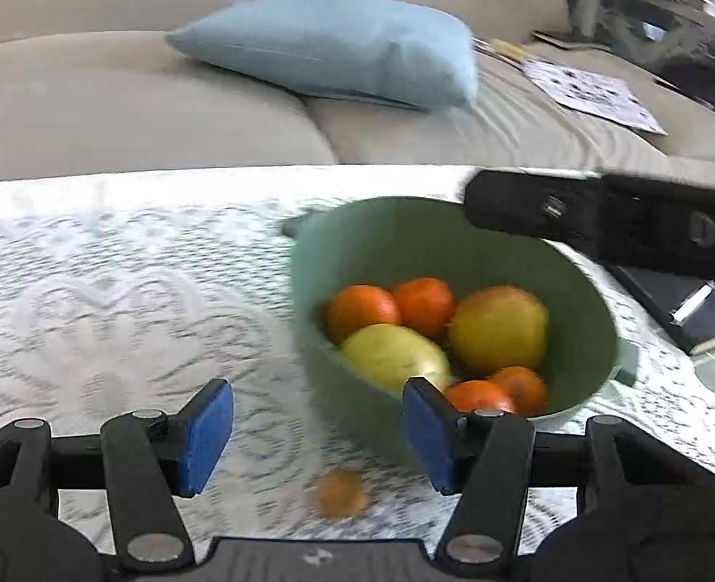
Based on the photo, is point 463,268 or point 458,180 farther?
point 458,180

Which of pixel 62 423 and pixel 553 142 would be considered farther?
pixel 553 142

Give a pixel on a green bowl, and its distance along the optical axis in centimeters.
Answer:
(583, 285), 33.1 centimeters

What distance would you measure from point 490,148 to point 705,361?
435mm

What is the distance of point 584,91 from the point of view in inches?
41.60

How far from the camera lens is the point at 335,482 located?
0.253 m

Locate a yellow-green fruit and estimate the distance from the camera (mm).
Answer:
[394,354], 275 mm

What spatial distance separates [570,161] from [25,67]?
86.5 cm

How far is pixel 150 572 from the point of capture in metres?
0.054

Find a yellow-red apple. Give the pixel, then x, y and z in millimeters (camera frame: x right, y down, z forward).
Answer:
[500, 329], at (88, 24, 325)

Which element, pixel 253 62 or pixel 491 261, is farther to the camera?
pixel 253 62

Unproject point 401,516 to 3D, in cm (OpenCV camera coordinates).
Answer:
(2.4, 11.8, 26.7)

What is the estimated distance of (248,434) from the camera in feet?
0.957

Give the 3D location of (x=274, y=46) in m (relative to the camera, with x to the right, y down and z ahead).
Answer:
(-0.113, -0.341, 0.698)

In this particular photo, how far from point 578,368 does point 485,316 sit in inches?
2.64

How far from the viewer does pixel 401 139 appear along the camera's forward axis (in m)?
0.699

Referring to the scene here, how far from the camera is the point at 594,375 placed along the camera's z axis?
0.280m

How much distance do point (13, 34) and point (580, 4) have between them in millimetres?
1596

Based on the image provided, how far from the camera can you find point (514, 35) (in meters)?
1.372

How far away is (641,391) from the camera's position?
0.372 metres
